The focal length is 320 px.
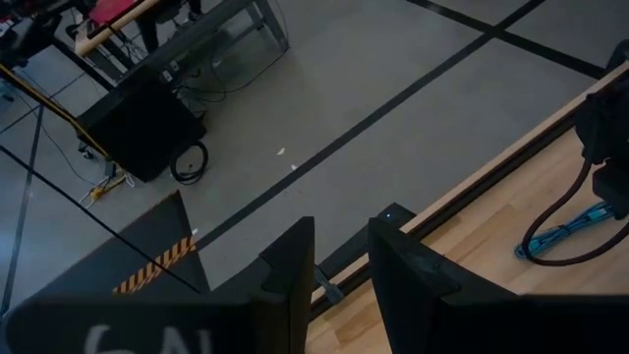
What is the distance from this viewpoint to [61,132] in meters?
3.446

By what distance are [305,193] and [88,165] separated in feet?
7.292

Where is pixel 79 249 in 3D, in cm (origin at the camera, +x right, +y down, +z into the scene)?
(-172.5, 50.2, 228.5)

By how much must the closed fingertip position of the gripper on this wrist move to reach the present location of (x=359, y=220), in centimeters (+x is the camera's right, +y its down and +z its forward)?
(19.9, 18.2, 146.6)

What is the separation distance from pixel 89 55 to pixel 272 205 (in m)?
1.534

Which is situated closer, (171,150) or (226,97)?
(171,150)

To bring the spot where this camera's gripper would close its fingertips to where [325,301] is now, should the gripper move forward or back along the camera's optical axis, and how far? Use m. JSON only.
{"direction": "forward", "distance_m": 0.445}

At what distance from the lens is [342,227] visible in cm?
159.2

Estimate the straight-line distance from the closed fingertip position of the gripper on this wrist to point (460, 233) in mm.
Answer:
502

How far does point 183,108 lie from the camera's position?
2.258m

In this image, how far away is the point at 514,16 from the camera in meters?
1.931

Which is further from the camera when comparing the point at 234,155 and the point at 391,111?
the point at 234,155

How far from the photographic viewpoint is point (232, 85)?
2.682 m

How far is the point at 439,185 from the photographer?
1515 millimetres

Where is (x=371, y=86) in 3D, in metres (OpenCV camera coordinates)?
(0.359, -0.611, 2.067)

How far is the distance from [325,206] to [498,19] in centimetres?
160.7

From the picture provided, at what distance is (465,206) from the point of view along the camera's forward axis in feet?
1.861

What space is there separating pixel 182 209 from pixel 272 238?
765 millimetres

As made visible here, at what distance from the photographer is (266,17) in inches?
97.98

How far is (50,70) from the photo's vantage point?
3469 mm

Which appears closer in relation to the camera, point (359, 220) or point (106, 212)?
point (359, 220)

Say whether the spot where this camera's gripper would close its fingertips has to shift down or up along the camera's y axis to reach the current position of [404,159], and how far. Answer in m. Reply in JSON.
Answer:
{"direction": "up", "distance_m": 0.125}

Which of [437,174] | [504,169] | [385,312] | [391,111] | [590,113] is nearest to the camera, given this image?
[385,312]

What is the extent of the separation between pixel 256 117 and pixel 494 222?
79.39 inches

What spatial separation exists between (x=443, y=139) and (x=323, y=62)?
1.179 meters

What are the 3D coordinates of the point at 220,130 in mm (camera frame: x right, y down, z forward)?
(-727, -376, 2405)

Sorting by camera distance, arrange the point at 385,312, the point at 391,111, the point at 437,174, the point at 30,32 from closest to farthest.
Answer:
the point at 385,312 < the point at 437,174 < the point at 391,111 < the point at 30,32
